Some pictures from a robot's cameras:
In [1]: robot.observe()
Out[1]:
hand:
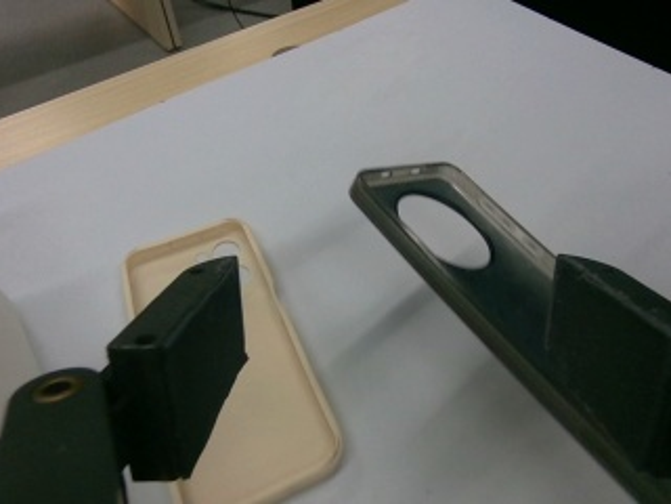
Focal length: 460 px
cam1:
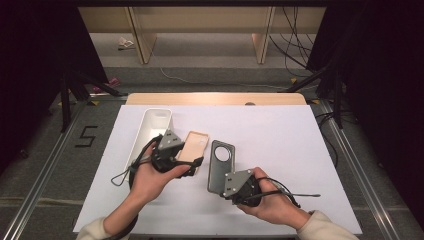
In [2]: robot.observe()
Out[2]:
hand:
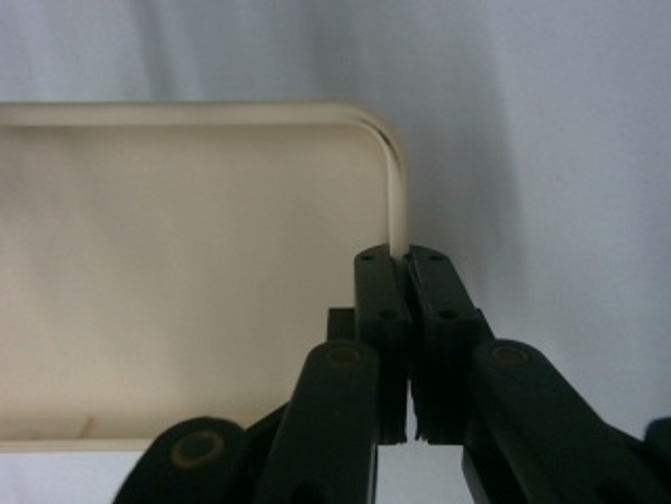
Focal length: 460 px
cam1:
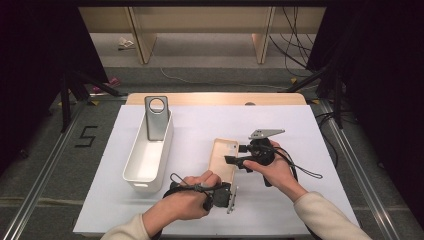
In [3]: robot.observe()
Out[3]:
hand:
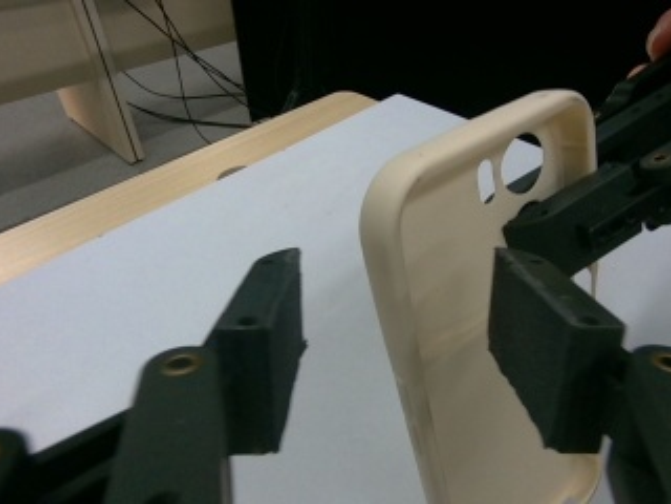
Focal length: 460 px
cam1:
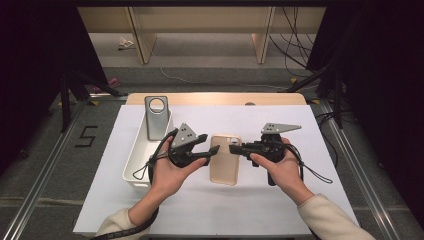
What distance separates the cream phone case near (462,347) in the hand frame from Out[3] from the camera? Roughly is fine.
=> Around 12cm.
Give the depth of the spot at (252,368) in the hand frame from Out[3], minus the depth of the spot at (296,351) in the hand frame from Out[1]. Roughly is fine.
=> -18cm.
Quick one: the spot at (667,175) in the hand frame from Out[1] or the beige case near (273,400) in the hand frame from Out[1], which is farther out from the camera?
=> The spot at (667,175) in the hand frame from Out[1].
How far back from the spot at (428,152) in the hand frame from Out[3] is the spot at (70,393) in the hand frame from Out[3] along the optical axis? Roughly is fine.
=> Around 19cm.
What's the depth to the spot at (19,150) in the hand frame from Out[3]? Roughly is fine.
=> Around 184cm.
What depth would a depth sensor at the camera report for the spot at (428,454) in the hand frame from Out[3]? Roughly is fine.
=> Around 13cm.
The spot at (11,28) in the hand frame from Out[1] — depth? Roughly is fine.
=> Around 180cm.
